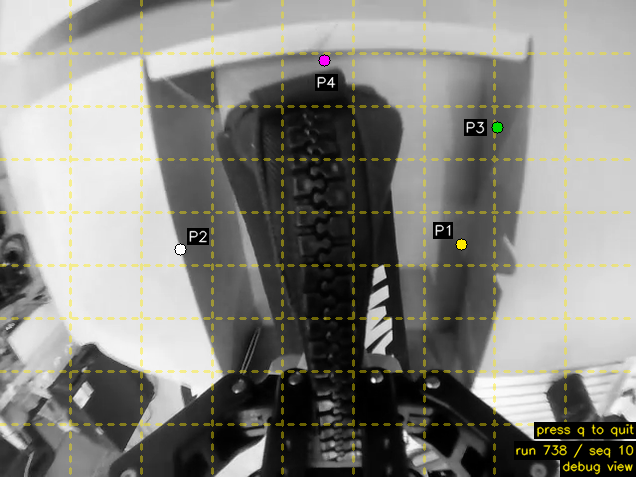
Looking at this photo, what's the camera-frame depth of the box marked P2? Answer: Roughly 199 mm from the viewpoint.
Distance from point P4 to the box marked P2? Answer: It comes to 151 mm.
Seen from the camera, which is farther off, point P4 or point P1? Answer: Point P1, I'd say.
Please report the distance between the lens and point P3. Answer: Estimated at 187 mm.
